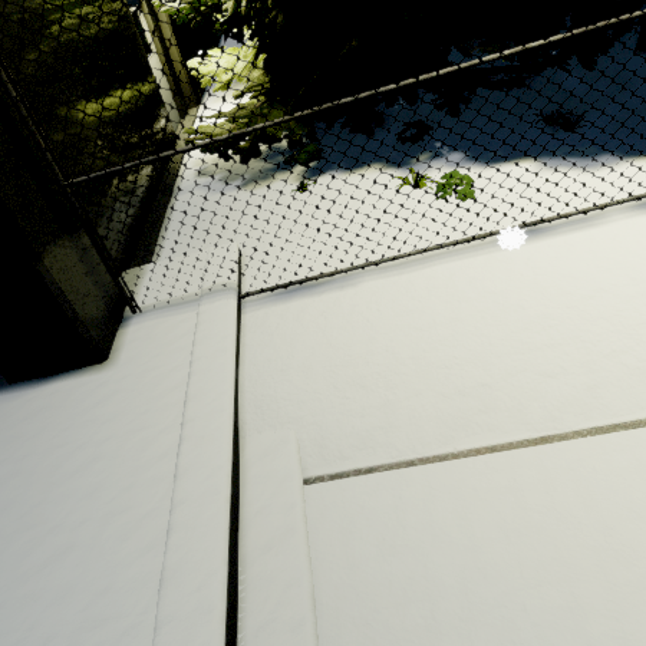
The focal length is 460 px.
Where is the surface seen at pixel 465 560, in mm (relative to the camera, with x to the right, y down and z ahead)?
(725, 1224, 2348)

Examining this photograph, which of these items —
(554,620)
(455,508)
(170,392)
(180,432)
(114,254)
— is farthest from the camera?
(114,254)

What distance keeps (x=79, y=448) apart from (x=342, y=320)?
7.37 feet

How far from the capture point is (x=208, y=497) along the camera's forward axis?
8.26 feet

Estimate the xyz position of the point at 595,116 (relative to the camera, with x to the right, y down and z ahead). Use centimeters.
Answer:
(311, -235, 601)

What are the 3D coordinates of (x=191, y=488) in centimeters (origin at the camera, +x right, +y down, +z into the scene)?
(-79, 99, 259)

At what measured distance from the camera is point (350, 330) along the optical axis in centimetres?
375

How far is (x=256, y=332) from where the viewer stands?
156 inches

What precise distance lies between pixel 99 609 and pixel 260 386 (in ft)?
5.75

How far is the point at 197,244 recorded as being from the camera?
555cm

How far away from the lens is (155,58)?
9.36 meters

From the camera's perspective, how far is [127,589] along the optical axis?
2197 millimetres

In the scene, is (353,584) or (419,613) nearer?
(419,613)

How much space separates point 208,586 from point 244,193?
17.7 feet

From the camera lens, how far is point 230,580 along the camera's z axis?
225 centimetres

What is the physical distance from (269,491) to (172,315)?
2.09m

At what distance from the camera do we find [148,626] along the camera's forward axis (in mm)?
2038

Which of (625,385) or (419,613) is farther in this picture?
(625,385)

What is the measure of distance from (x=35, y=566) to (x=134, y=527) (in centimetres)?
61

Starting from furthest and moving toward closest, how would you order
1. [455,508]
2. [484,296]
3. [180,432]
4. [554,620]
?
1. [484,296]
2. [180,432]
3. [455,508]
4. [554,620]

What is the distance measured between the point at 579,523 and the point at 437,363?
1.27 metres

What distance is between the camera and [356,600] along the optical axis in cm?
226

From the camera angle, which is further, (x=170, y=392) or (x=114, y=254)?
(x=114, y=254)
